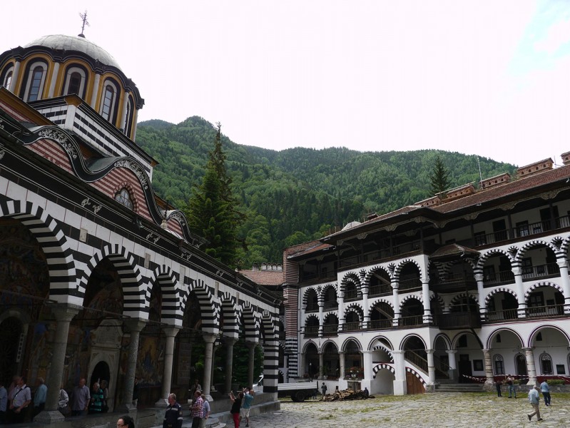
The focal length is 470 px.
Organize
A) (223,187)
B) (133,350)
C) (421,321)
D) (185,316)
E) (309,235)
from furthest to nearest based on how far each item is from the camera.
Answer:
(309,235) > (223,187) > (421,321) > (185,316) > (133,350)

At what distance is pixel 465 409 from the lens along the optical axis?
1775 centimetres

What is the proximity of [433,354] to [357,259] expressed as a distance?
9.07m

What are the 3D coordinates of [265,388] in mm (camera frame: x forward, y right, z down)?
(20359, -868, 7581)

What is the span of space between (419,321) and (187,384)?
53.1 feet

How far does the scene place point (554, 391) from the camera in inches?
887

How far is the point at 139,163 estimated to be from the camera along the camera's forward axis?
1571cm

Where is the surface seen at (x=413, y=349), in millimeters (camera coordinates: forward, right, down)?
(32281, 8850, 9317)

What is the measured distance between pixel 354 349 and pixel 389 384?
5.48 m

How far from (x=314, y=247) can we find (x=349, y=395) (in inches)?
636

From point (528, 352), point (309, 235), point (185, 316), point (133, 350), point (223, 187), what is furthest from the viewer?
point (309, 235)

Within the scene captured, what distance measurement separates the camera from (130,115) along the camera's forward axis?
798 inches

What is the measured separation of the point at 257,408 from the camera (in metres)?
18.0

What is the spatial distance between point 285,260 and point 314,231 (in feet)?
104

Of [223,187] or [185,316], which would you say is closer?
[185,316]

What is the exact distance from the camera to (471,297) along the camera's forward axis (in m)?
28.5

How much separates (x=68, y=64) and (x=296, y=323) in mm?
26931

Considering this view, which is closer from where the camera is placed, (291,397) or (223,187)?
(291,397)

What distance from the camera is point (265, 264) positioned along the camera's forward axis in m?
51.0

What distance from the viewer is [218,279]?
16.2m

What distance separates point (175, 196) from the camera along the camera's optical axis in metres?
62.8

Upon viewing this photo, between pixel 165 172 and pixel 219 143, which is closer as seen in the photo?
pixel 219 143

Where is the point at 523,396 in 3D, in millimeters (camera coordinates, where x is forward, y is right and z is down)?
(21406, 10922, 8362)
